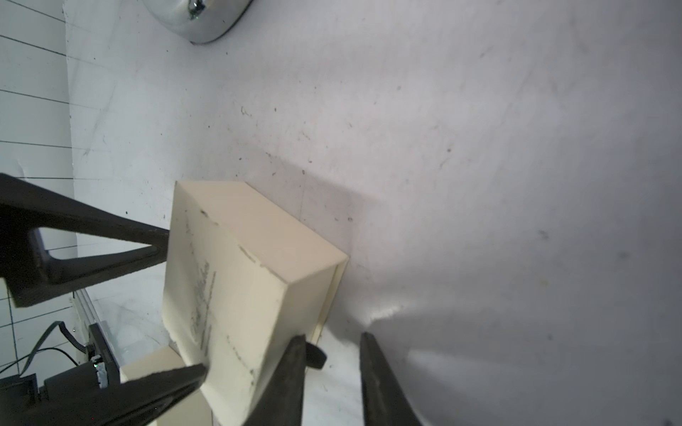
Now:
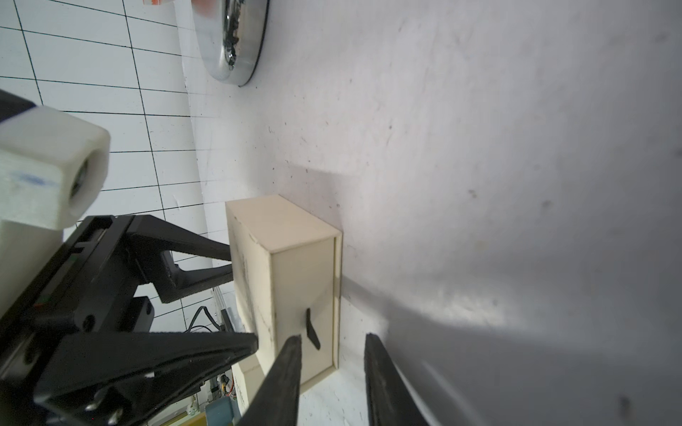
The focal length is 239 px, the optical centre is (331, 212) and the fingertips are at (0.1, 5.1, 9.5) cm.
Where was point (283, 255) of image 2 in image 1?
[298, 285]
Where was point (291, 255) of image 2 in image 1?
[304, 284]
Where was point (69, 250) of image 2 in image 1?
out of view
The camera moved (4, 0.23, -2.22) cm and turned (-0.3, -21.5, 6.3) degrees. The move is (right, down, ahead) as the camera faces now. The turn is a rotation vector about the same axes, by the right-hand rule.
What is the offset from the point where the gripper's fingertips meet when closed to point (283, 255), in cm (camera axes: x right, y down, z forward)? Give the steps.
Match in image 1: (298, 285)
Lens distortion: small
With the camera's turn undone = (298, 285) rotated by (0.3, 21.5, -6.3) degrees = (397, 284)
Parallax in x = 397 - 283 = 114 px
Pixels from centre = 397 - 331 = 66 px
Depth = (focal length * move right - pixels from centre * move ahead) / parallax = (239 * 4 - 66 * (-2.22)) / 114 = (956 - (-146.52)) / 114 = 1102.52 / 114 = 9.7 cm
Right of the camera = (x - centre x) * depth / focal length = (283 - 331) * 9.7 / 239 = -1.9 cm
Down from the camera = (y - centre y) * depth / focal length = (255 - 212) * 9.7 / 239 = 1.7 cm
From the fingertips = (right, down, depth) - fingertips = (-1.9, 1.7, 9.7) - (0.1, 5.1, 9.5) = (-2.0, -3.4, 0.2) cm
If I closed now, would that point be between the fingertips? no
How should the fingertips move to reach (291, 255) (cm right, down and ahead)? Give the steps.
Match in image 1: (304, 284)
Lens distortion: small
With the camera's turn undone = (304, 284) rotated by (0.3, 21.5, -6.3) degrees = (404, 283)
Parallax in x = 404 - 291 = 113 px
Pixels from centre = 404 - 331 = 73 px
Depth = (focal length * move right - pixels from centre * move ahead) / parallax = (239 * 4 - 73 * (-2.22)) / 113 = (956 - (-162.06)) / 113 = 1118.06 / 113 = 9.9 cm
Right of the camera = (x - centre x) * depth / focal length = (291 - 331) * 9.9 / 239 = -1.7 cm
Down from the camera = (y - centre y) * depth / focal length = (255 - 212) * 9.9 / 239 = 1.8 cm
From the fingertips = (right, down, depth) - fingertips = (-1.7, 1.8, 9.9) - (0.1, 5.1, 9.5) = (-1.8, -3.3, 0.4) cm
If I closed now, would that point be between the fingertips? no
